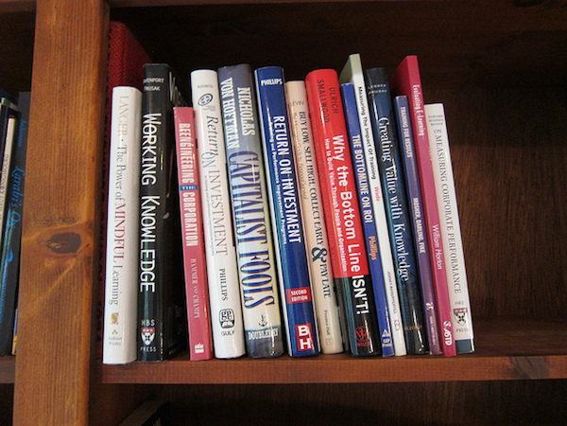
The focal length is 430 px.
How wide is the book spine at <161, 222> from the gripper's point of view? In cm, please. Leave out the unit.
3.0
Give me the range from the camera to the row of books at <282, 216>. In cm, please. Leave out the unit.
34.8
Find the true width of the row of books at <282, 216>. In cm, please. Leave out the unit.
23.2
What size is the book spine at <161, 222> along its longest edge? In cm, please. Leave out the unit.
23.8
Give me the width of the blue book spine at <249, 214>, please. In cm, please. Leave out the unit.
3.0
